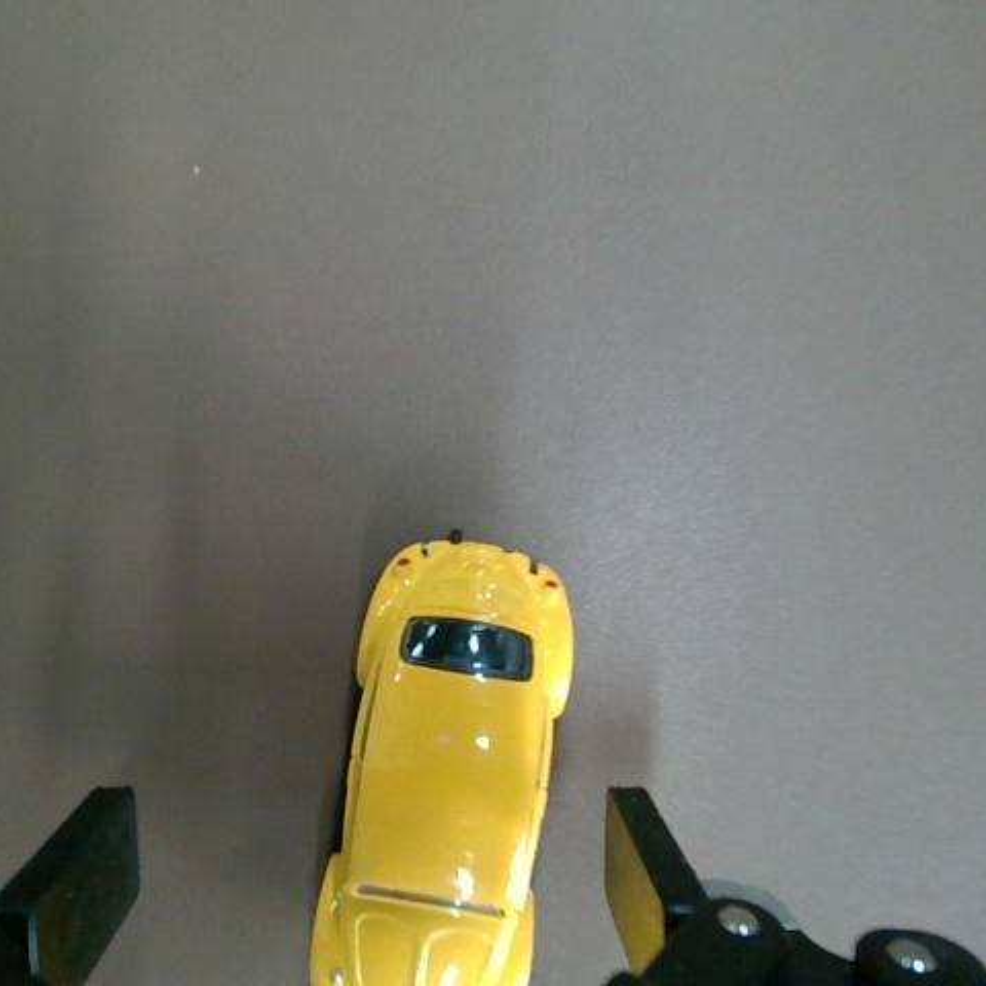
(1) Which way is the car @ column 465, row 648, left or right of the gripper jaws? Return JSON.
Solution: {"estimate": "right"}
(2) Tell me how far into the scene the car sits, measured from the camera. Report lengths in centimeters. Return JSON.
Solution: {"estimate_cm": 15.7}
